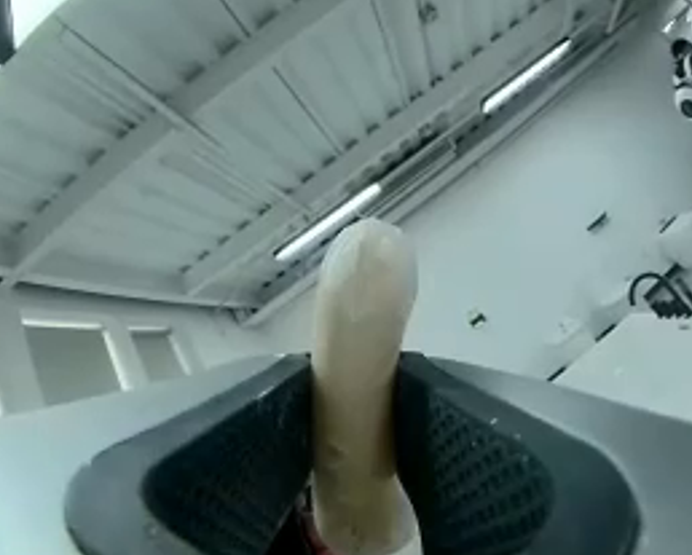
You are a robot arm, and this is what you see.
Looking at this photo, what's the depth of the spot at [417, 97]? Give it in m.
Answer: 3.273
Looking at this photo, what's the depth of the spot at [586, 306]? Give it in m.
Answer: 4.157
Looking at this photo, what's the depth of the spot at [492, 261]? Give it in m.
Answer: 4.444
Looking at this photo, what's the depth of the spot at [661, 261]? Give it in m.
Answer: 3.941
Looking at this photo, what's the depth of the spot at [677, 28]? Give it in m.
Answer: 3.836
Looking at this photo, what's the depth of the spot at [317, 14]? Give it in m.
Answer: 1.692
